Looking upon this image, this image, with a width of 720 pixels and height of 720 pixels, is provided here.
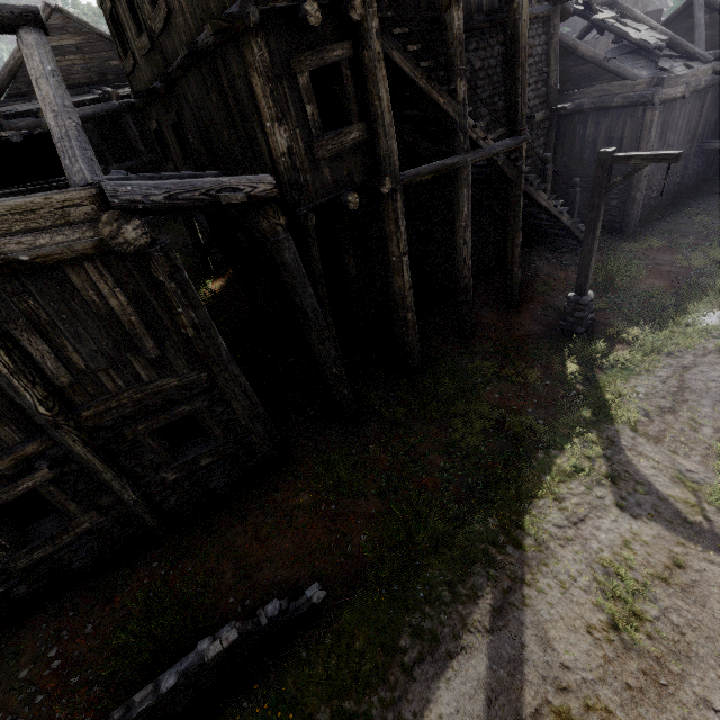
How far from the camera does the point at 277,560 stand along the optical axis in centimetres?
631

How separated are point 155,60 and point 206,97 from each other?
10.6 ft

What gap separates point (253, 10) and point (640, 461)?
985 cm

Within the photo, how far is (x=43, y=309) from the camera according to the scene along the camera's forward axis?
494cm

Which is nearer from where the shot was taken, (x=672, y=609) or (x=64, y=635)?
(x=672, y=609)

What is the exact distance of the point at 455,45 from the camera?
7496 mm

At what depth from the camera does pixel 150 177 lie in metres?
6.77

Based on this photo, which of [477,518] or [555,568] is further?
[477,518]

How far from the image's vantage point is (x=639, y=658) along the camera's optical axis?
452 cm

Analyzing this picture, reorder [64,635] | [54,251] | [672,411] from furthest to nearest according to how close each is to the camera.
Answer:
1. [672,411]
2. [64,635]
3. [54,251]

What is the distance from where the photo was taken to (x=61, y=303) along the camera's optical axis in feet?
16.4

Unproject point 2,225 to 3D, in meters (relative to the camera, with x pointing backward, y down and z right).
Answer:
(-4.43, -1.65, -4.39)

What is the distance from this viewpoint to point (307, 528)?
22.2ft

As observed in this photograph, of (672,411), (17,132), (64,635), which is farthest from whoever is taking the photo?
(17,132)

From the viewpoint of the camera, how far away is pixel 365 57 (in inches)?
257

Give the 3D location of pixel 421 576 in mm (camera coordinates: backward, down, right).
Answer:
(-5516, 3318, 939)

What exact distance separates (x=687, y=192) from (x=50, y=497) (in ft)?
85.3

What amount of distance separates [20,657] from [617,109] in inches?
895

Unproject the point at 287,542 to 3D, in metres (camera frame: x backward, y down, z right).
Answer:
(-6.56, 3.33, -1.32)

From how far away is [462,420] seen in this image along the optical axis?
8.26 meters

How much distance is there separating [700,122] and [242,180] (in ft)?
69.3

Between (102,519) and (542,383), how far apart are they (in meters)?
9.75

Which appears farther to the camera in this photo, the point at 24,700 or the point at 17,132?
the point at 17,132
